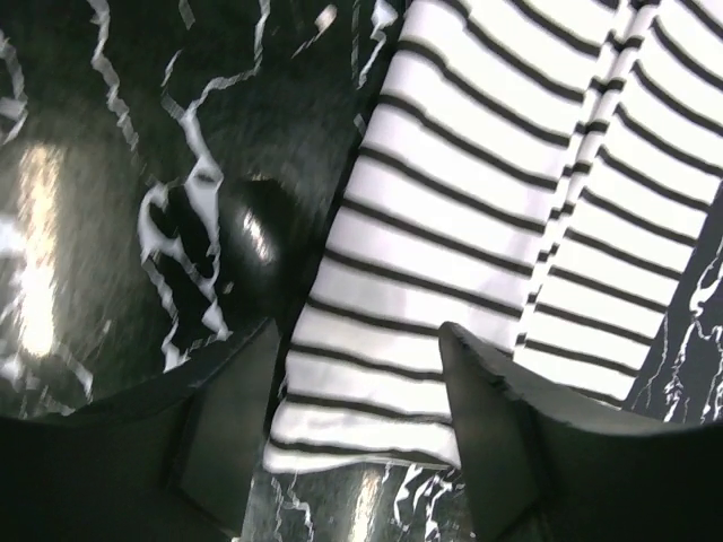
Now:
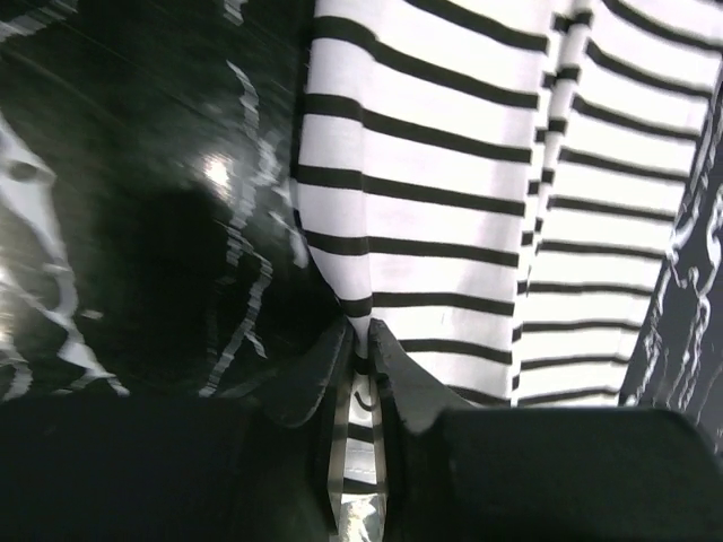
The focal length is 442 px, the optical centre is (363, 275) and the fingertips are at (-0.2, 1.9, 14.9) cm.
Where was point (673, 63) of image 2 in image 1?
[692, 141]
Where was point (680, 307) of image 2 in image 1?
[702, 361]
